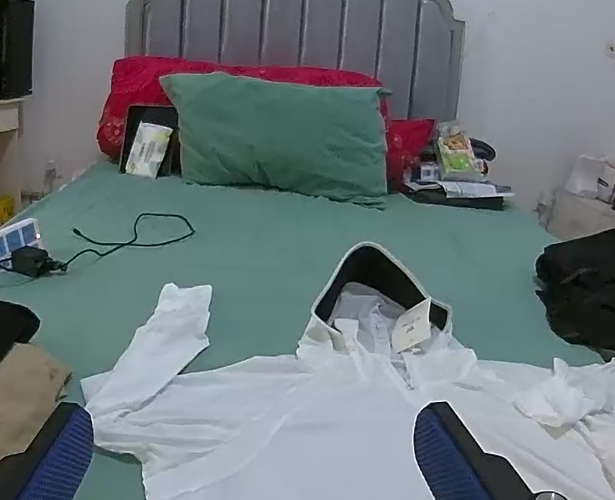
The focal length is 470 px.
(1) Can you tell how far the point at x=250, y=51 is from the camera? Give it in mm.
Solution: Depth: 1844 millimeters.
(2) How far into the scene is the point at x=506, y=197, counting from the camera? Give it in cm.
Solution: 152.1 centimeters or so.
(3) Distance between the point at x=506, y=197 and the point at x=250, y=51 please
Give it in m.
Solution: Close to 1.169 meters.
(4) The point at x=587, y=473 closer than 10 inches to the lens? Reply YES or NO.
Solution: NO
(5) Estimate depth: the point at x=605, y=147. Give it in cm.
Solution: About 218.2 centimeters from the camera.
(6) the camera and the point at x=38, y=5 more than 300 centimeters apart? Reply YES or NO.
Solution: NO
